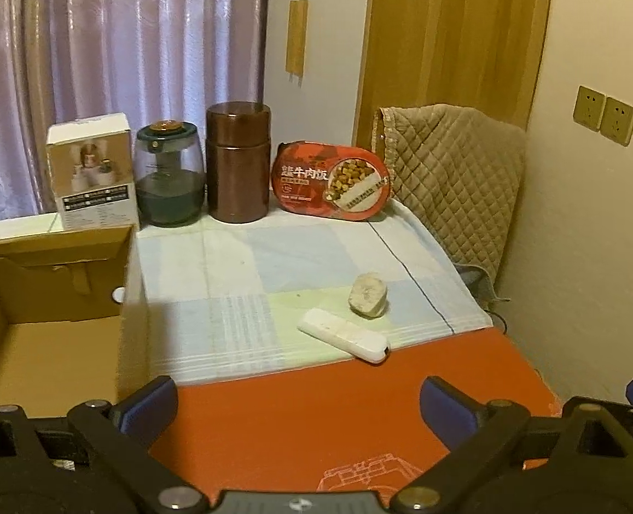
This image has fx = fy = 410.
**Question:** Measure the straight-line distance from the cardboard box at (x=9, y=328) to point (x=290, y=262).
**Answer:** 411 mm.

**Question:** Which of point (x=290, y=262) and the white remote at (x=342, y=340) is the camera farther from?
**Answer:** Point (x=290, y=262).

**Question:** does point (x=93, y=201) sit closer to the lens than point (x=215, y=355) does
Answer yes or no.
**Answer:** No.

